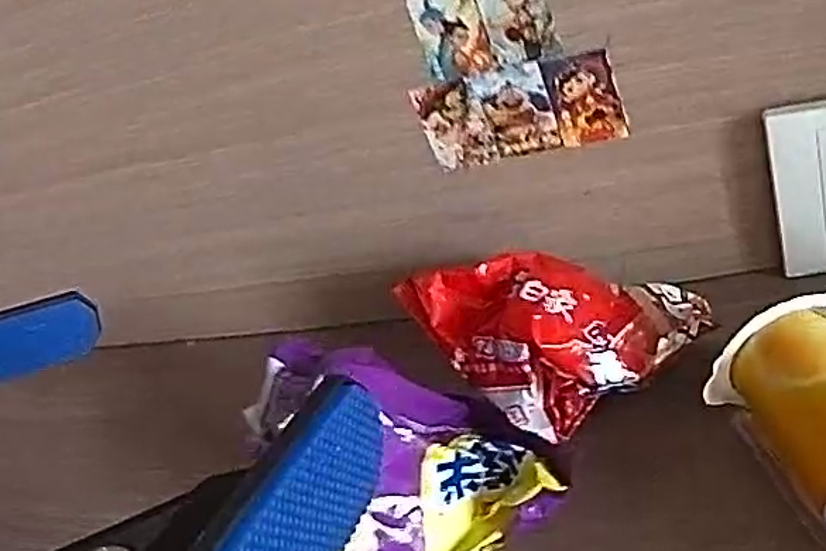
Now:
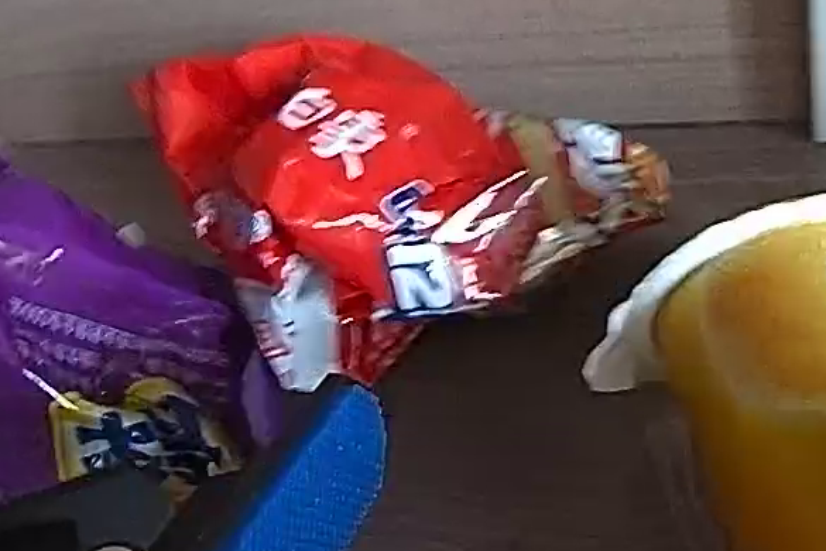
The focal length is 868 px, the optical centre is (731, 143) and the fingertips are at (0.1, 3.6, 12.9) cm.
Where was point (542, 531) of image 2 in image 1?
[688, 482]
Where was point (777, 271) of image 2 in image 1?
[785, 330]
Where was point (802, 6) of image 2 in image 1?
[772, 206]
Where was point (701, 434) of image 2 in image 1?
[757, 407]
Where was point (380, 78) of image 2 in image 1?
[557, 271]
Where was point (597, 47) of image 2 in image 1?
[657, 240]
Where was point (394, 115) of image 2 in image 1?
[575, 289]
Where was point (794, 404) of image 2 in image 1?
[796, 383]
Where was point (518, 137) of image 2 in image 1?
[631, 294]
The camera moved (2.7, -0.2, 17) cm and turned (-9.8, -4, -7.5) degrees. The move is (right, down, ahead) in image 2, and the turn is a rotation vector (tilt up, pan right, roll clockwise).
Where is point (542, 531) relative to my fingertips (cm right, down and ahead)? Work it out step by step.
Same point in image 1: (688, 482)
Lens distortion: significant, but it mostly cancels in the depth
Corrected for the turn = (688, 482) rotated by (9.8, 4, 7.5) degrees = (717, 316)
Shift in y = 316 - 531 = -215 px
Pixels from centre = 316 - 143 = 173 px
Depth = (focal length × move down - pixels from centre × move ahead) / shift = (868 × (-0.2) - 173 × 17) / (-215) = (-173.6 - 2941) / (-215) = -3114.6 / (-215) = 14.5 cm
Right of the camera ≈ -3.5 cm
Down from the camera ≈ 7.1 cm
From the fingertips = (right, down, depth) - fingertips = (-3.5, 7.1, 14.5) - (0.1, 3.6, 12.9) = (-3.6, 3.5, 1.6) cm
Is that point where the fingertips would close? no
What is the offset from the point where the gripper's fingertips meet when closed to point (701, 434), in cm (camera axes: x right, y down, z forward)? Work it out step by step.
Same point in image 1: (757, 407)
Lens distortion: small
Corrected for the turn = (757, 407) rotated by (9.8, 4, 7.5) degrees = (792, 257)
Shift in y = 257 - 434 = -177 px
Pixels from centre = 257 - 143 = 114 px
Depth = (focal length × move down - pixels from centre × move ahead) / shift = (868 × (-0.2) - 114 × 17) / (-177) = (-173.6 - 1938) / (-177) = -2111.6 / (-177) = 11.9 cm
Right of the camera = (x - centre x) × depth / focal length = (701 - 731) × 11.9 / 868 = -0.4 cm
Down from the camera = (y - centre y) × depth / focal length = (434 - 143) × 11.9 / 868 = 4.0 cm
From the fingertips = (right, down, depth) - fingertips = (-0.4, 4.0, 11.9) - (0.1, 3.6, 12.9) = (-0.5, 0.4, -1.0) cm
Is that point where the fingertips would close? yes
